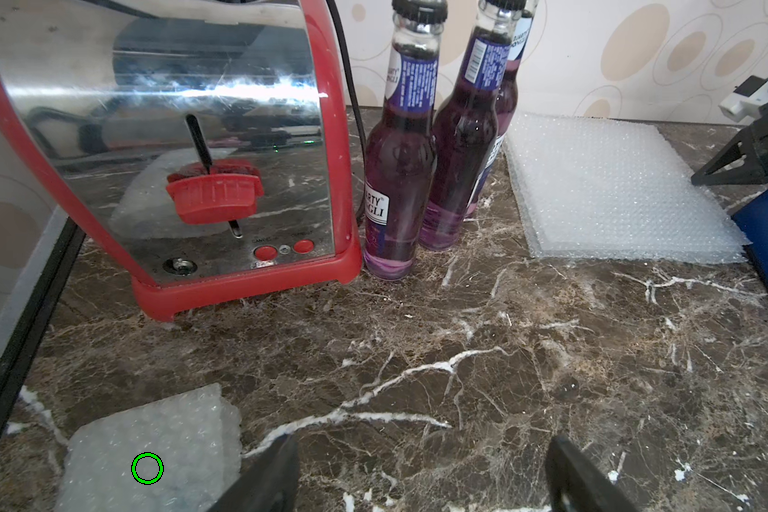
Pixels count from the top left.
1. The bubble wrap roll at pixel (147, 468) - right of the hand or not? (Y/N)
N
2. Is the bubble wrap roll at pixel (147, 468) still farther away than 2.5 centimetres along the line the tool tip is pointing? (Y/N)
Y
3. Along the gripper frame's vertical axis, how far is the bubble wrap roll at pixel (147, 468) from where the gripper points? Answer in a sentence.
Seen from the wrist camera, the bubble wrap roll at pixel (147, 468) sits off the gripper axis vertically, at 7.6 centimetres down.
